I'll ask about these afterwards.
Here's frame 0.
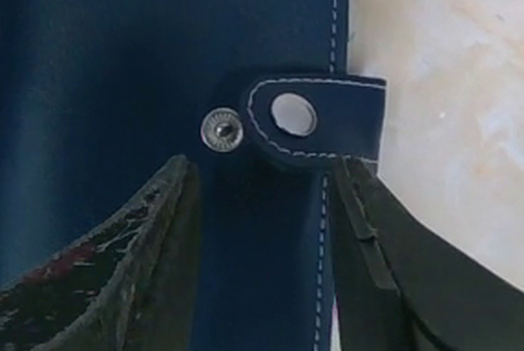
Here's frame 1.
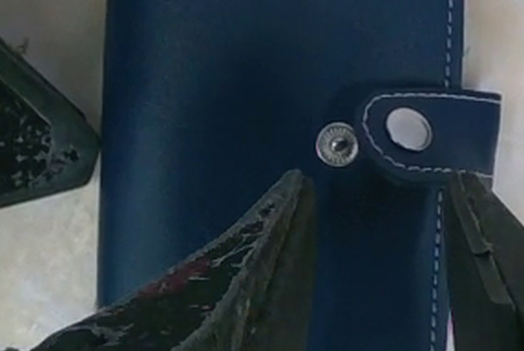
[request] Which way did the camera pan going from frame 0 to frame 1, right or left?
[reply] Left
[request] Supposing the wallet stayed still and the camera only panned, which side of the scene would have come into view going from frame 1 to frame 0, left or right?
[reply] Right
